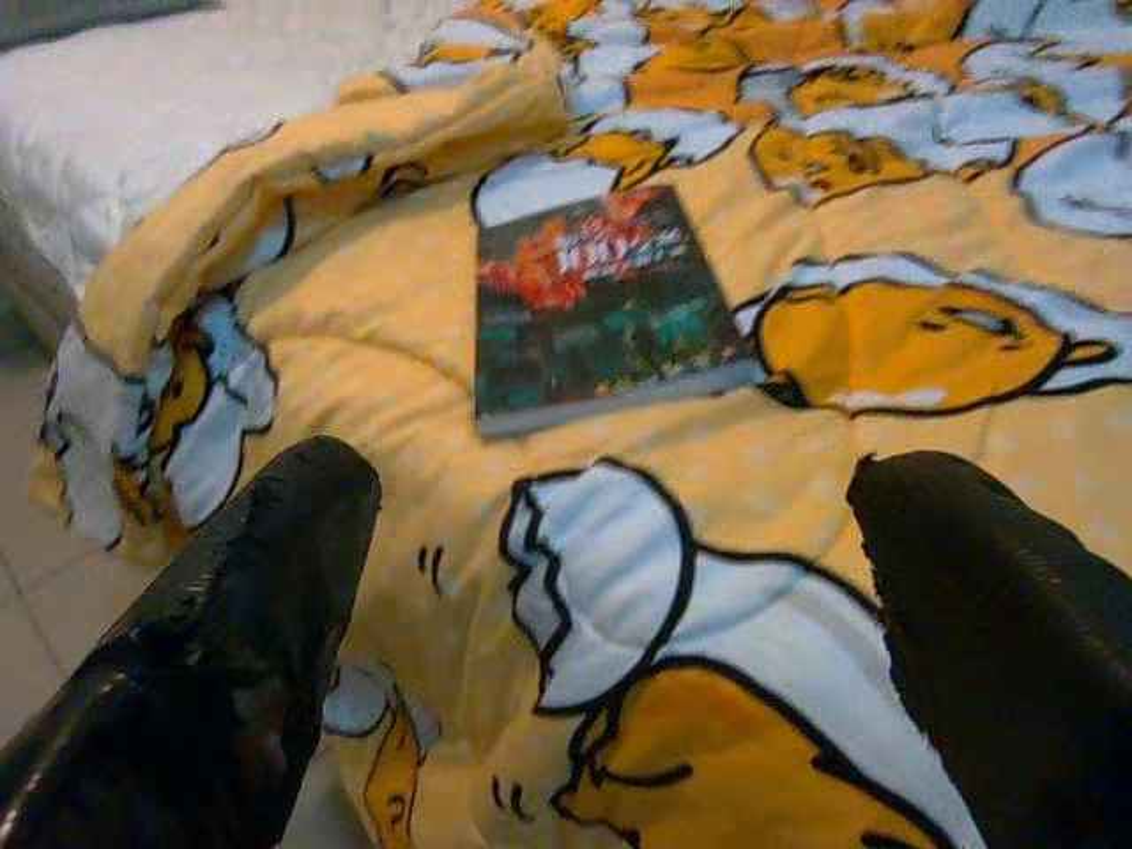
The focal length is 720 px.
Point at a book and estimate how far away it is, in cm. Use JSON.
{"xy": [591, 306], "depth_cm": 39.5}
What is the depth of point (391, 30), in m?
1.034
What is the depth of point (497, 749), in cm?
34.7
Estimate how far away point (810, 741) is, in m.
0.244
